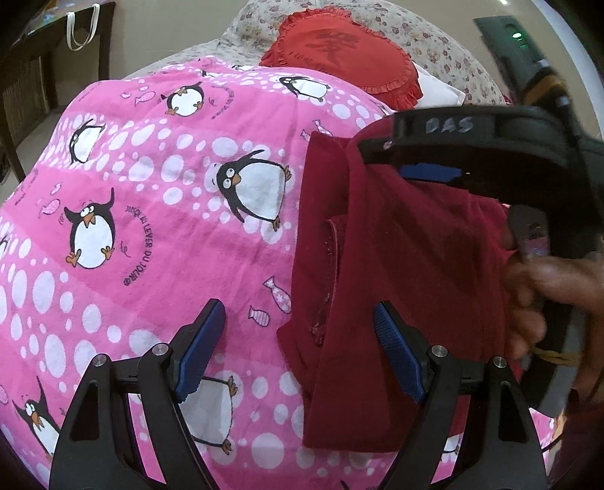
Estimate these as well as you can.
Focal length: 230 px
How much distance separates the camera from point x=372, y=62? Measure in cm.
40.4 cm
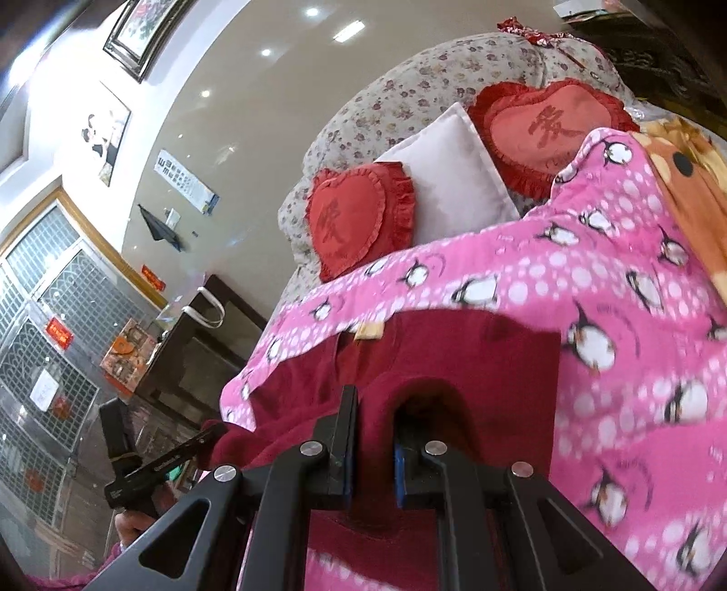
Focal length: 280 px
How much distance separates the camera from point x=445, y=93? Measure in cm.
54.9 cm
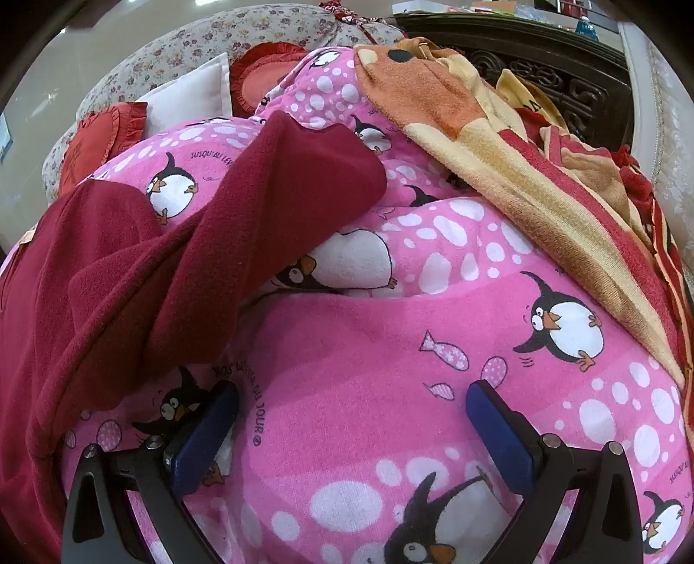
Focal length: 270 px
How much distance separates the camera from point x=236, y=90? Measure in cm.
46.4 cm
